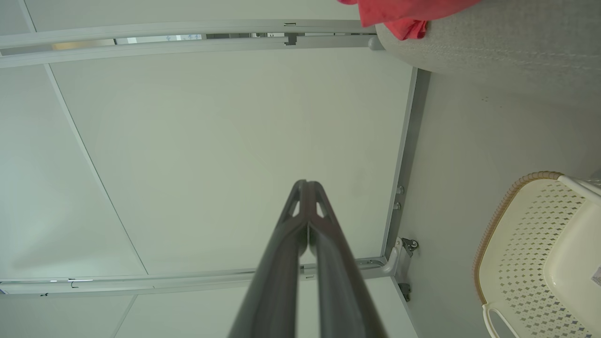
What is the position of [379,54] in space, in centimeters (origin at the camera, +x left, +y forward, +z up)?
(-25.6, 72.8, 36.7)

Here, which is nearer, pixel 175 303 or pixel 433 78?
pixel 433 78

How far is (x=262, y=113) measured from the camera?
791mm

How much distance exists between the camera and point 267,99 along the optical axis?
772 millimetres

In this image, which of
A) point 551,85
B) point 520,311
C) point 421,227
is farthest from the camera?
point 421,227

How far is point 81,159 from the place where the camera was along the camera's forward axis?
2.686ft

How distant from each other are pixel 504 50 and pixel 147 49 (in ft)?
2.787

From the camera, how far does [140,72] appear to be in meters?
0.707

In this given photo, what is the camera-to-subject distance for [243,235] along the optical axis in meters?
1.024

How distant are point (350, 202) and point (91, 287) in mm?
1264

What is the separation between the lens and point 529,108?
459 millimetres

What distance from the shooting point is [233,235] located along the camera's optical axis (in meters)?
1.021

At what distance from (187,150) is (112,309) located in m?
0.781

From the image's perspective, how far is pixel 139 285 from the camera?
105.6 centimetres

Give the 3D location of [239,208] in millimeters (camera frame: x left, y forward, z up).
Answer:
(249, 958, -164)

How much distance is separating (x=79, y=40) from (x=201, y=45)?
366 mm

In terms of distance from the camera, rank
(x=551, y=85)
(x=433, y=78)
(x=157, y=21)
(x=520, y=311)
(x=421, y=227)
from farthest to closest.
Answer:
(x=421, y=227), (x=433, y=78), (x=157, y=21), (x=520, y=311), (x=551, y=85)

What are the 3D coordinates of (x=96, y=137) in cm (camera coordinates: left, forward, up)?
(71.3, 78.7, 11.2)

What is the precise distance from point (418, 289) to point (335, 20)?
1052mm

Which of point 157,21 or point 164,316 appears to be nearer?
point 157,21

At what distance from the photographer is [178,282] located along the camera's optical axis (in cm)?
106.5

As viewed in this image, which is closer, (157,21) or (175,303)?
(157,21)

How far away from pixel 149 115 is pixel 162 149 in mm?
124
